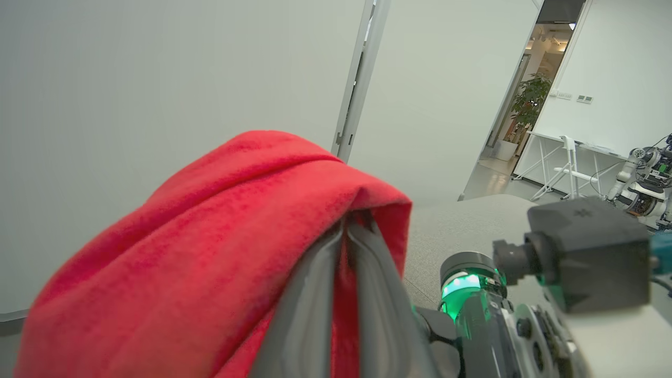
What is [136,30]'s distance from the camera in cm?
42.4

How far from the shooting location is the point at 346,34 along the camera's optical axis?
650mm

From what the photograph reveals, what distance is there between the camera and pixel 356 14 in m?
0.638

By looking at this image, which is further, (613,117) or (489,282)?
(613,117)

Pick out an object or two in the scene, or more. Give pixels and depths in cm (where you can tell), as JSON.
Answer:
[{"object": "potted plant", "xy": [530, 100]}, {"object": "doorway", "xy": [546, 78]}, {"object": "white table", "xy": [594, 148], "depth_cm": 301.6}]

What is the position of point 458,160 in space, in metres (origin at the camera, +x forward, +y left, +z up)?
(1.275, -0.611, 0.203)

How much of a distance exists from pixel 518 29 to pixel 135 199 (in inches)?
60.73

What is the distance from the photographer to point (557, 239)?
95 mm

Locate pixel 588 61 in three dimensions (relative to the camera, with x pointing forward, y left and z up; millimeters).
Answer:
(3106, -3274, 1818)

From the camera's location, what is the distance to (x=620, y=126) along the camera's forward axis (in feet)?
9.474

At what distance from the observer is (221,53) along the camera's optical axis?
0.516 meters

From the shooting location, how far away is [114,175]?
20.04 inches

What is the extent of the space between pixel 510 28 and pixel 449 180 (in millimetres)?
702

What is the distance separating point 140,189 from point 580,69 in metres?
4.823

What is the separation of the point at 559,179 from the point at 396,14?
3.797 metres

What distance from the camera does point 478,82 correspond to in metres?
1.081

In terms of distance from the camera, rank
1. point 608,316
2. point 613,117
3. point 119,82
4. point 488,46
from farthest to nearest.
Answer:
point 613,117 → point 488,46 → point 119,82 → point 608,316

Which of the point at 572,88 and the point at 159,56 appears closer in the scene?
the point at 159,56
